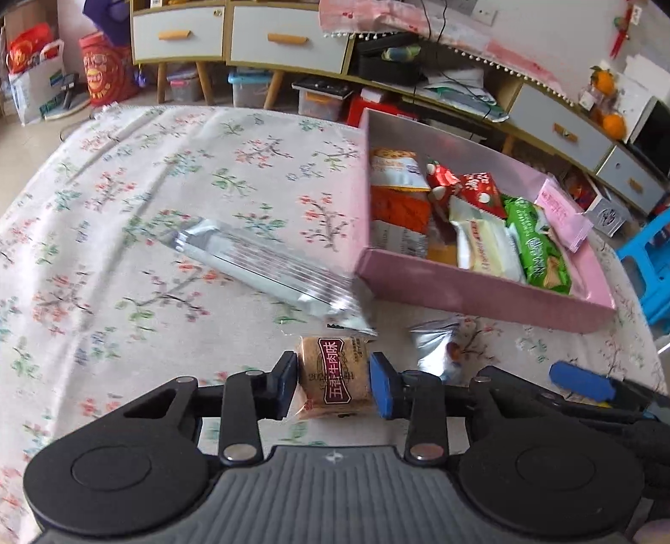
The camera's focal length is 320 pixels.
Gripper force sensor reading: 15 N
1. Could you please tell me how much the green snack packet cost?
I'm sorry, but I can't tell its price from the photo.
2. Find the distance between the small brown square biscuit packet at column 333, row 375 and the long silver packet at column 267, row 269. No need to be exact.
3 in
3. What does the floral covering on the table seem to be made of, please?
Fabric or soft plastic
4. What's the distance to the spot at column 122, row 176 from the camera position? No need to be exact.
9 in
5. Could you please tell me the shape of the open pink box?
Rectangular
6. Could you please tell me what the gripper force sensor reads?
15 N
